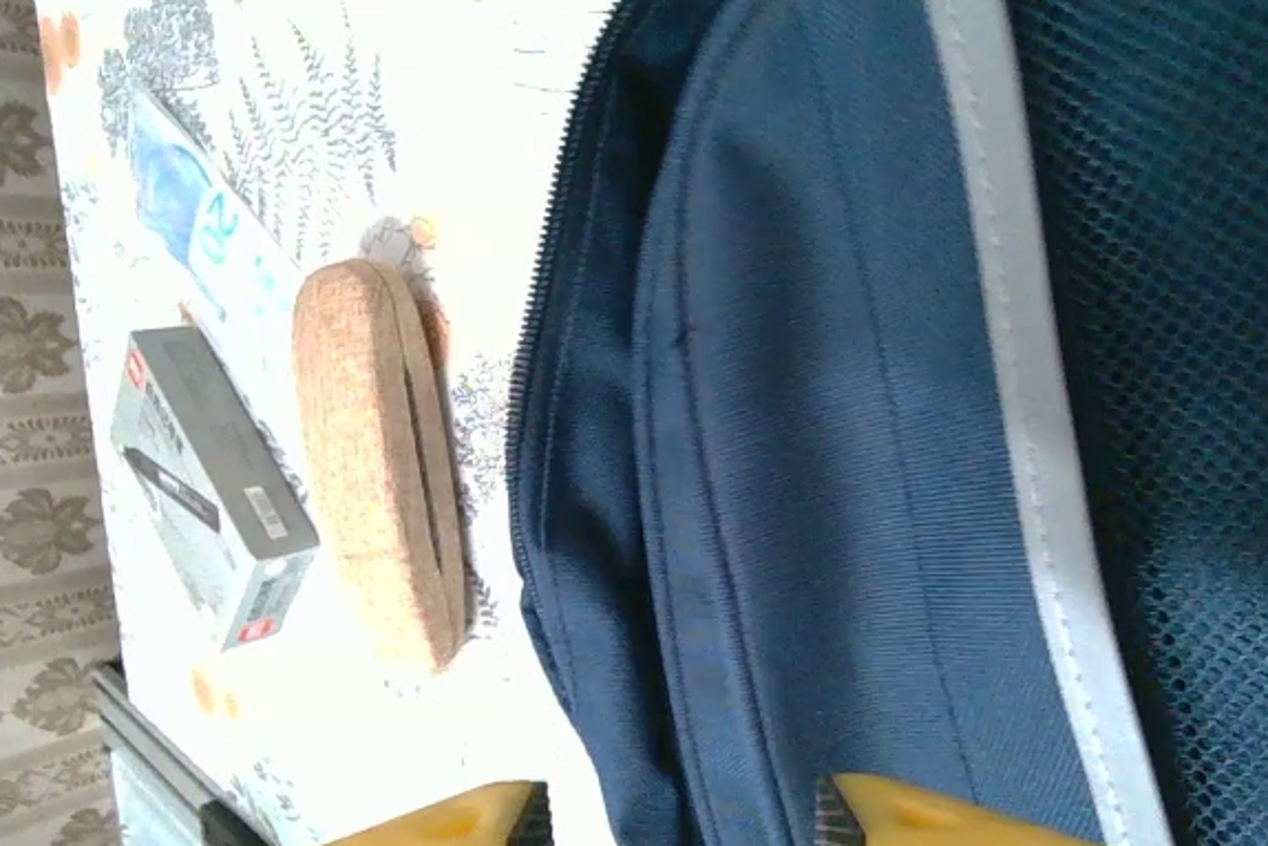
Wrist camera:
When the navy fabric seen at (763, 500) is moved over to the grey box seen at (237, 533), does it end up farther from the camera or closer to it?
farther

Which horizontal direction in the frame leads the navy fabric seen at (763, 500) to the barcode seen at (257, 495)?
left

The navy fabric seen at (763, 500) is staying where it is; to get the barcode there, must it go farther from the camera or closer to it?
closer

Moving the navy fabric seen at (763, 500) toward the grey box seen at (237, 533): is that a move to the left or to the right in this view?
left

